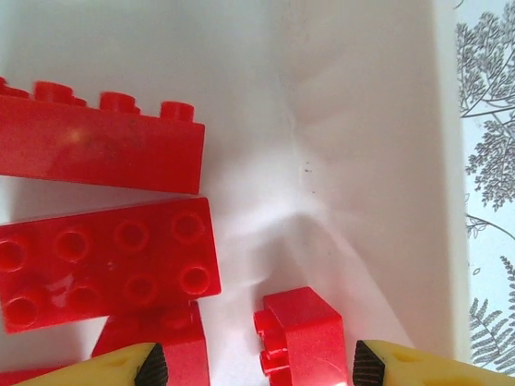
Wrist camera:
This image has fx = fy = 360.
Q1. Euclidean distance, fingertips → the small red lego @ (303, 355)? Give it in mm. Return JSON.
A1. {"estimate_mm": 24}

